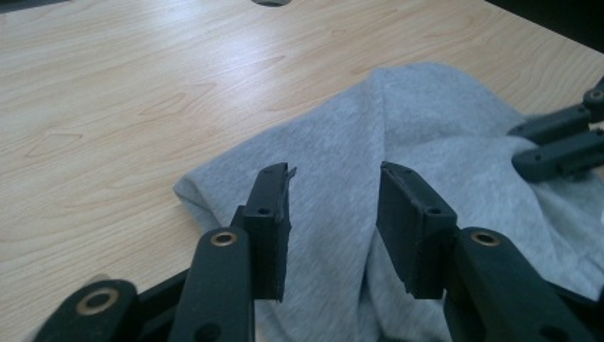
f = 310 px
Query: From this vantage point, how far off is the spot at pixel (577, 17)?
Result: 402 mm
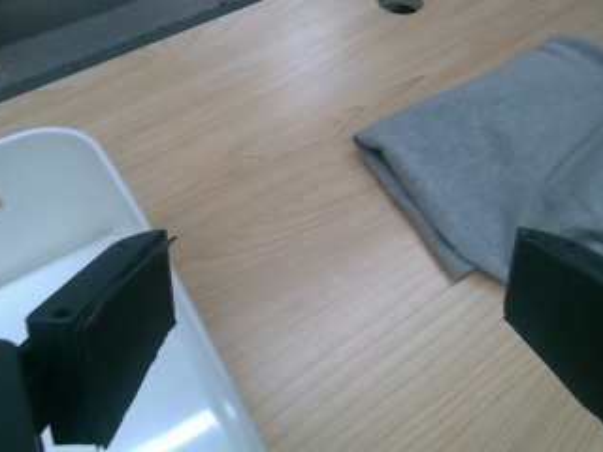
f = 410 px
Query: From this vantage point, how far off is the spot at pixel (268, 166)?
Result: 319 mm
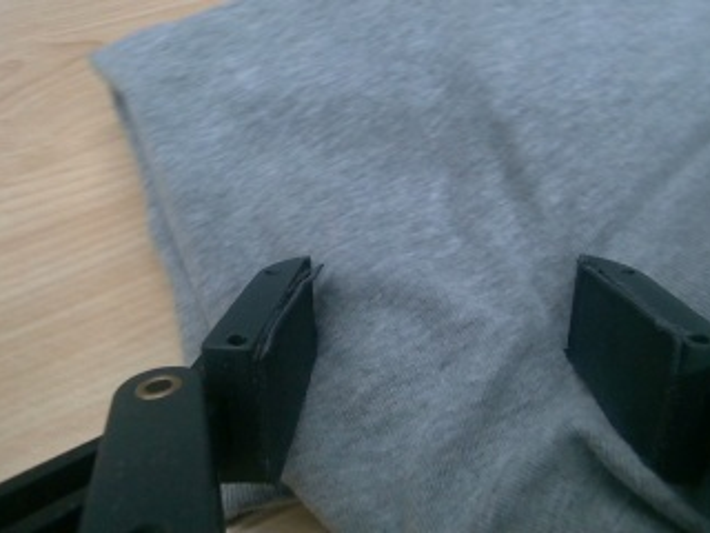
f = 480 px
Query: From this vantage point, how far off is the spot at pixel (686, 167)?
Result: 113 mm
